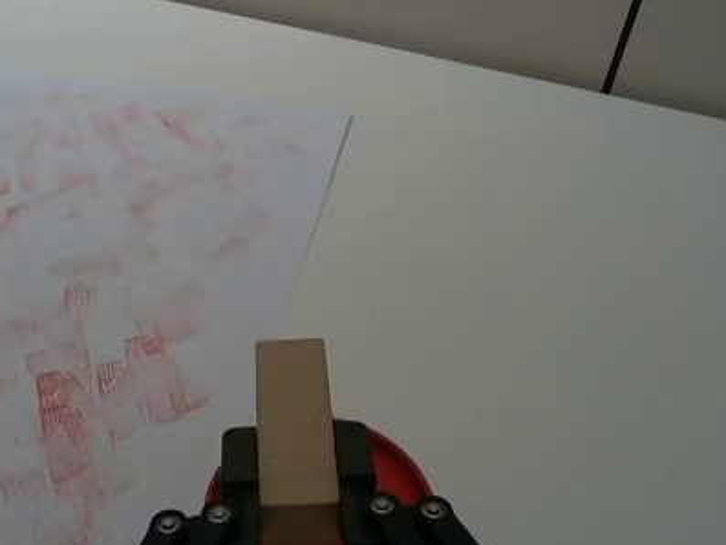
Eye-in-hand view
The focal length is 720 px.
Operator: Give the depth of the point at (70, 42) relative to the camera. Roughly is fine. Say it as you would aloud.
Robot: Sixteen inches
Operator: is the camera less than 3 inches away from the stamp @ (297, 447)
Robot: No
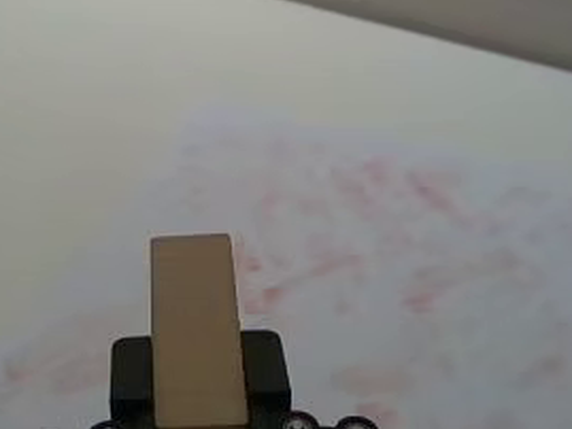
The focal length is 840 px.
Operator: Give the depth of the point at (28, 175) relative to the camera. Roughly is fine. Say it as you would aloud.
Robot: Fifteen inches
Operator: is the camera less than 29 inches away from the point at (466, 215)
Robot: Yes
